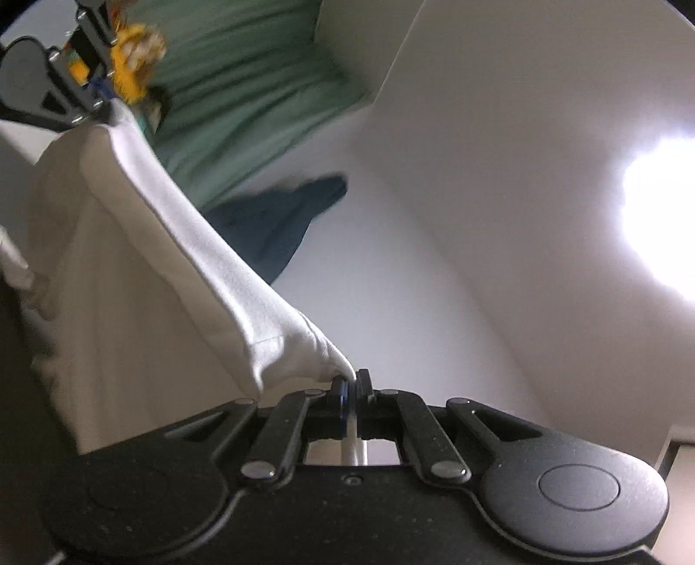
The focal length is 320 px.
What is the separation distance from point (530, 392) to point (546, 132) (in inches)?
77.78

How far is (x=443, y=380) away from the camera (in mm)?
2140

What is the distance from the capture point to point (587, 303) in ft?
4.670

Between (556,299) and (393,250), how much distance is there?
3.661ft

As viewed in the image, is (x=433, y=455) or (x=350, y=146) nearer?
(x=433, y=455)

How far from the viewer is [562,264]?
4.757 feet

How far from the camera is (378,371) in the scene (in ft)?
6.720

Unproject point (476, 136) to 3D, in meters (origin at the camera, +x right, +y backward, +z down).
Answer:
(0.647, -1.448, -0.865)

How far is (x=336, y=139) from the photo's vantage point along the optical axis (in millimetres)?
2081

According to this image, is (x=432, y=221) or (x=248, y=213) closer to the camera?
(x=248, y=213)

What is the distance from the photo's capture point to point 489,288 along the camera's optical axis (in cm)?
203.7

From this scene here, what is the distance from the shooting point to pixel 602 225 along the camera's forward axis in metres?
1.114

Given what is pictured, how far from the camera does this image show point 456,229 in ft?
6.548

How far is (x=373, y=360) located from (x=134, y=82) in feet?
6.501

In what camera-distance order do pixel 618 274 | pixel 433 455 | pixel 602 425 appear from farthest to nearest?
pixel 602 425 > pixel 618 274 > pixel 433 455

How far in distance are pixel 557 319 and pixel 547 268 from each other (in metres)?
0.344

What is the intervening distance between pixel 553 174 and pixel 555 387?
151.3cm

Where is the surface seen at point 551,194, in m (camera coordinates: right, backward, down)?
(0.952, -1.285, -0.515)

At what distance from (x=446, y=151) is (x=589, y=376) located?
1667 millimetres

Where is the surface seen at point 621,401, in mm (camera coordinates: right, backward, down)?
(1709, -1455, 636)

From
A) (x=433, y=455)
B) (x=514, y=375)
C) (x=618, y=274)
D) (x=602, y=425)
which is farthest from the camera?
(x=514, y=375)

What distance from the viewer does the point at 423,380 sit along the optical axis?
2108 millimetres
